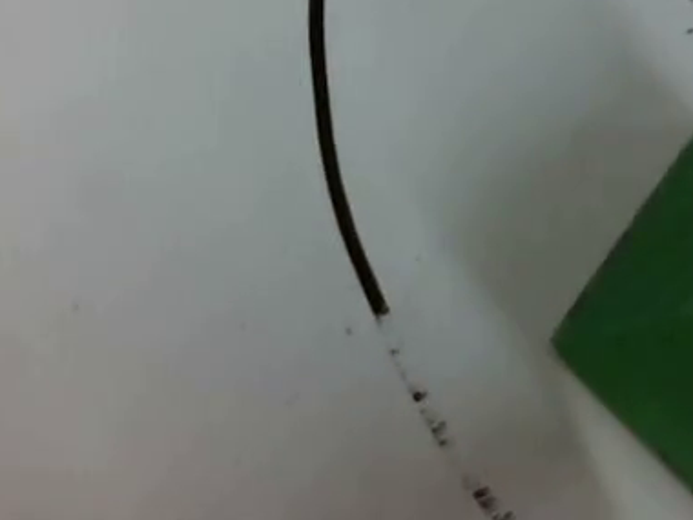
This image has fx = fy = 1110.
[INFO] the surface at column 511, row 331 distance to camera (cm): 15.8
[INFO] spatial distance the surface at column 203, row 84 to the surface at column 511, row 331 (cm): 5.5
[INFO] the surface at column 148, row 117 camera depth (cm): 14.5
[INFO] the surface at column 633, row 405 → the surface at column 148, row 117 length (cm): 7.5
[INFO] sensor-to-surface at column 203, row 84 distance (cm): 14.9
[INFO] the surface at column 633, row 405 camera range (cm): 15.2
[INFO] distance camera to the surface at column 46, row 97 (cm): 14.1
